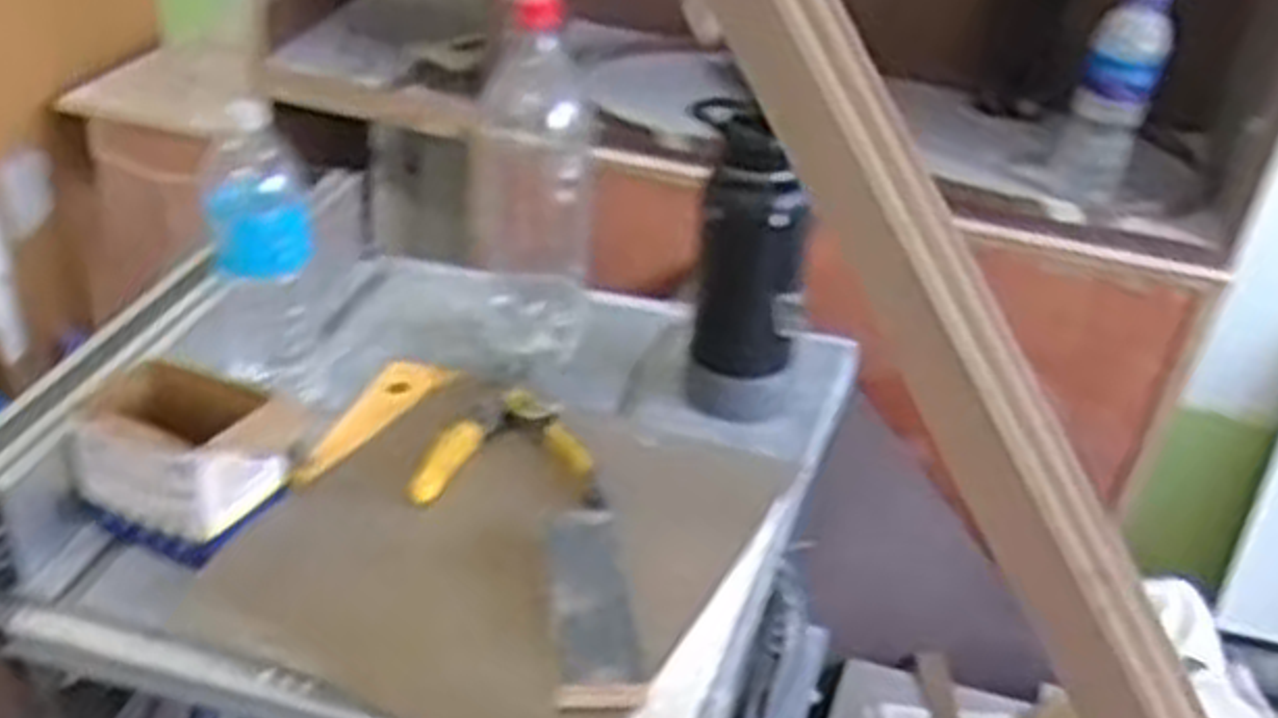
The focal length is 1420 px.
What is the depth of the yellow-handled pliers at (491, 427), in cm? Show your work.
Edge pixels: (407, 492), (605, 498)
Physical span across the view ~ 15.0 cm
Span in pixels = sqrt((605 - 407)**2 + (498 - 492)**2) = 198 px
Depth = focal length * physical span / span in pixels = 1420 * 15.0 / 198 = 107.6 cm
